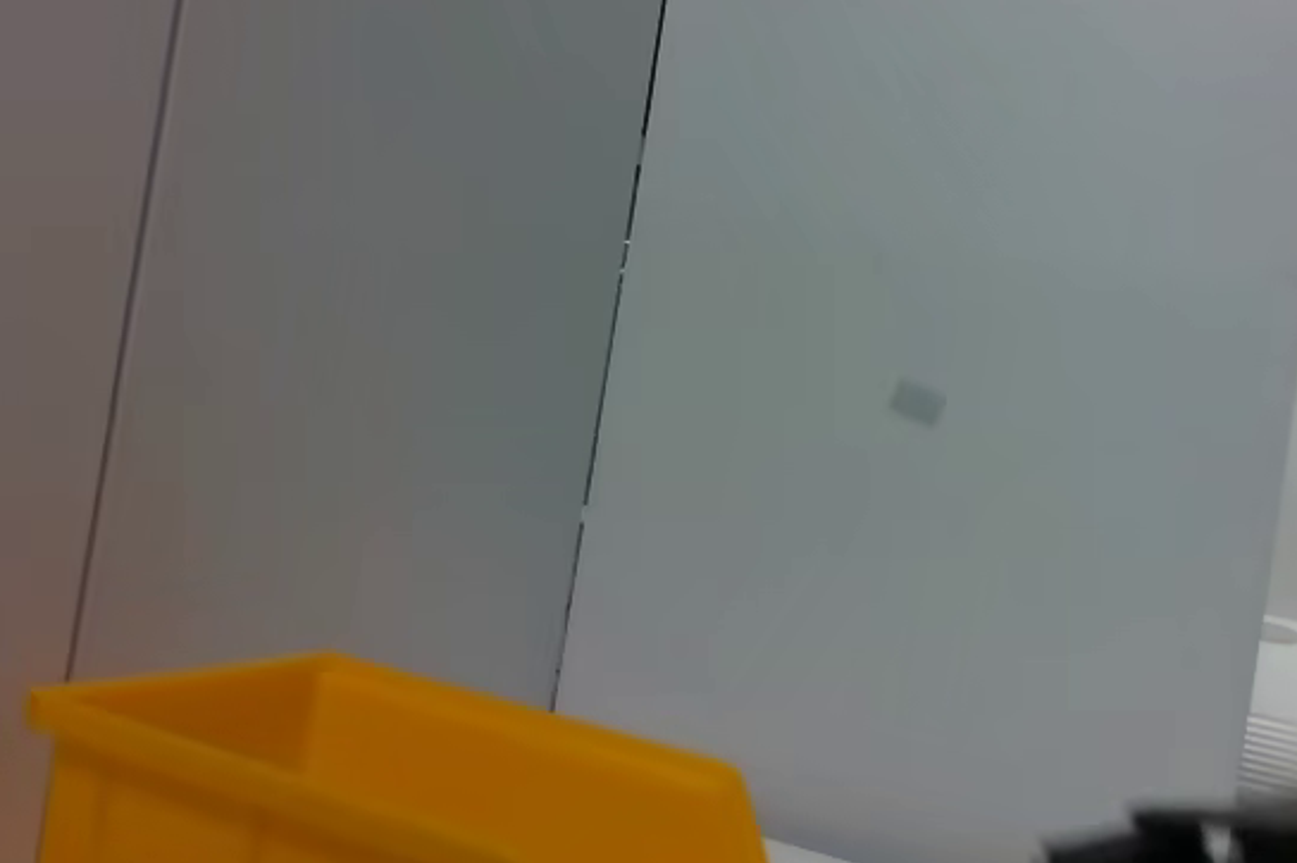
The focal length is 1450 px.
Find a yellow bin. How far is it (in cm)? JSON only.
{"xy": [482, 797], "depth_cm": 52.4}
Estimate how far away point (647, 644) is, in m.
0.892
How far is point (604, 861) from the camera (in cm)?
50.2
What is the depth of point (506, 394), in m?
0.794
